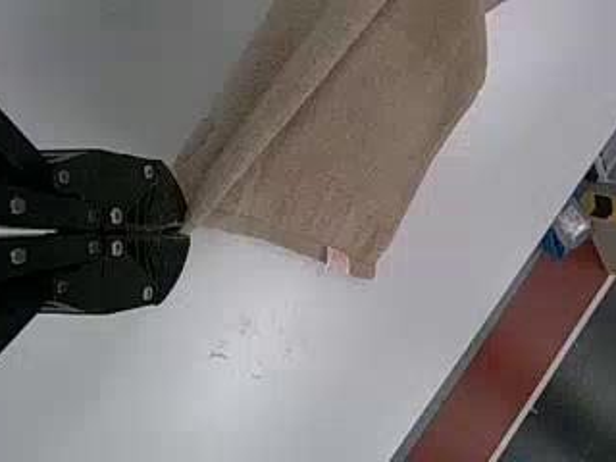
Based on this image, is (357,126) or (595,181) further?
(595,181)

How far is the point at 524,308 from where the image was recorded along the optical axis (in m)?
2.311

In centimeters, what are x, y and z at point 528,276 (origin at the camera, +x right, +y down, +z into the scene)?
(121.1, 24.8, 222.8)

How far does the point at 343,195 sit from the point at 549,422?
3.412 m

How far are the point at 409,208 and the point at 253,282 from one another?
7.03 inches

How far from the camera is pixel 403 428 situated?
0.535 m

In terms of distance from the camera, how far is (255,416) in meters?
0.411

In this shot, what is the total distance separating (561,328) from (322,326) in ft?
9.058

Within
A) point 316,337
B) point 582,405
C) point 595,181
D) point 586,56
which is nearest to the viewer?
point 316,337

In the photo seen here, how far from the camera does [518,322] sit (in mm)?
2331

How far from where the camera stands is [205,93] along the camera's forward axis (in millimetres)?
316

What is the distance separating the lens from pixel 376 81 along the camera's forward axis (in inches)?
14.17

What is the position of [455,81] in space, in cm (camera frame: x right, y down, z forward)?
(14.3, -14.5, 39.6)

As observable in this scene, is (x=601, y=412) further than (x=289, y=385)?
Yes

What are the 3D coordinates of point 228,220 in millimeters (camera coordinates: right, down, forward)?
(-64, -9, 339)

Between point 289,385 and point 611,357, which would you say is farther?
point 611,357

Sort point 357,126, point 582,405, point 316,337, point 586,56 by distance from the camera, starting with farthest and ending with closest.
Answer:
point 582,405
point 586,56
point 316,337
point 357,126

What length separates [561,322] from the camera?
101.24 inches

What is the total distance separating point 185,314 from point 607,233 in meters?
2.503

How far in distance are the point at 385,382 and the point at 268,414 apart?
15.1 centimetres

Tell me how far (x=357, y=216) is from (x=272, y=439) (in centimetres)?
24.6

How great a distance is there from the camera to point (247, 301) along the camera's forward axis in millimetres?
372

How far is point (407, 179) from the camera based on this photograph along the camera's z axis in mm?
407
